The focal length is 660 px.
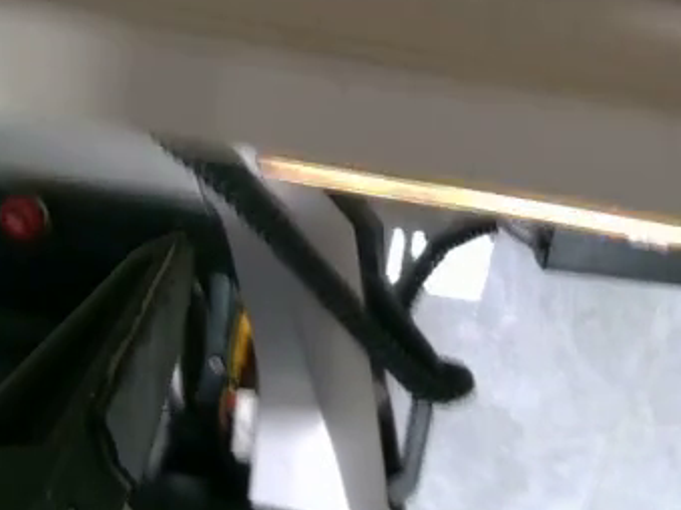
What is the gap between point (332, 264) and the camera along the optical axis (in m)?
0.436

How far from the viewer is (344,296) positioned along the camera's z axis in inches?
17.30

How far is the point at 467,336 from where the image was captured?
0.752 meters

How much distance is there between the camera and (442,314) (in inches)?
29.18

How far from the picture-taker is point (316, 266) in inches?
16.90

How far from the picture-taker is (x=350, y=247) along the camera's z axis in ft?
1.448
